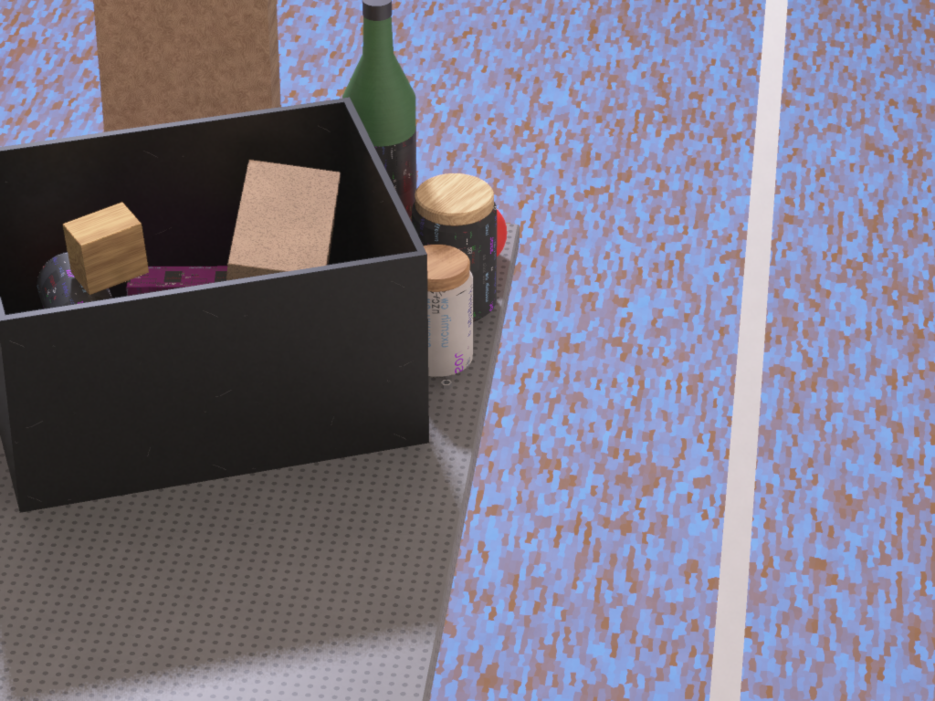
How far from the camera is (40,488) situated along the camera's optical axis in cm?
273.8

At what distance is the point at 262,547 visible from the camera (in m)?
2.705

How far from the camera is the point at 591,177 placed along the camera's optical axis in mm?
4979

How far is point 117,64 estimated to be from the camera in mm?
4491

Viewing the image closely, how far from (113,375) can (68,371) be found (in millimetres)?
43

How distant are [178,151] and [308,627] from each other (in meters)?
0.561

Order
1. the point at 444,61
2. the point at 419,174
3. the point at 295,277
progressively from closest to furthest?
the point at 295,277 < the point at 419,174 < the point at 444,61

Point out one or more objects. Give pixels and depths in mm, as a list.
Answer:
- block (106, 248): 2756 mm

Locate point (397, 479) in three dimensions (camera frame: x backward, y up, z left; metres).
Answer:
(-2.788, -0.124, 0.067)

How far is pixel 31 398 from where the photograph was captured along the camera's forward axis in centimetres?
267.7

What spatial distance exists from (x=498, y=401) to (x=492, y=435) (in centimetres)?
8.9

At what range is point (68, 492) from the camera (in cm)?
274.9

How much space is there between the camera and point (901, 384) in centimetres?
448.6

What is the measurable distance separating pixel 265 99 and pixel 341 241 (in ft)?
4.918

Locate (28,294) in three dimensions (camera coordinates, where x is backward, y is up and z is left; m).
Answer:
(-2.962, 0.057, 0.446)

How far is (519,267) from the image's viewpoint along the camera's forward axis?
475.1cm

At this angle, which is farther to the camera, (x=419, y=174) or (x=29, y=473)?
(x=419, y=174)

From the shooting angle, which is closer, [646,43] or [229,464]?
[229,464]
